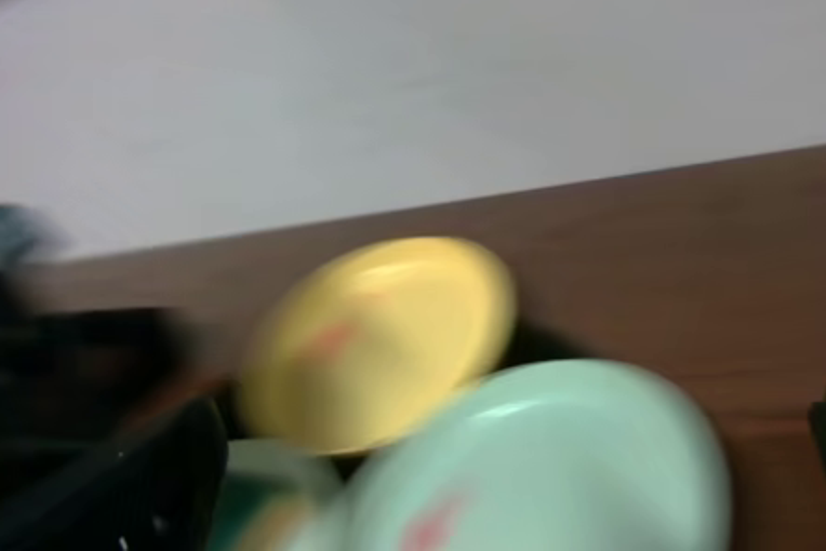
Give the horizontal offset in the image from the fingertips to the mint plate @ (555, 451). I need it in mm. 25 mm right to line up with the mint plate @ (555, 451).
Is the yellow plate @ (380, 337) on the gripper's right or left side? Left for the yellow plate @ (380, 337).
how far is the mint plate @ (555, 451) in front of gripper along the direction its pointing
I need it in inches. Looks like 6.3 in.
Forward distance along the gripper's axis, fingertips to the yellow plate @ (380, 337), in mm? Something like 286 mm.
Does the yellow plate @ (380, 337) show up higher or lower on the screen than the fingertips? The yellow plate @ (380, 337) is higher in the image.
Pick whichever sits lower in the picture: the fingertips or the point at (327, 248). The fingertips are lower in the picture.
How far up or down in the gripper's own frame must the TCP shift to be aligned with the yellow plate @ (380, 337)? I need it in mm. For the arm to point straight at the yellow plate @ (380, 337), its up/down shift in the tool frame is 191 mm down.
